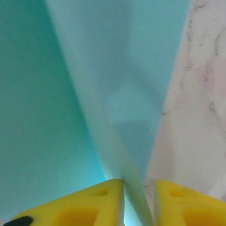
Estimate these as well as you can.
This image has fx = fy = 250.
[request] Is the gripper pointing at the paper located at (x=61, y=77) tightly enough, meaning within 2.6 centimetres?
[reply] No.
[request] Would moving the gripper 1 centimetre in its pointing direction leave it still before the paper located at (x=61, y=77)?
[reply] Yes.
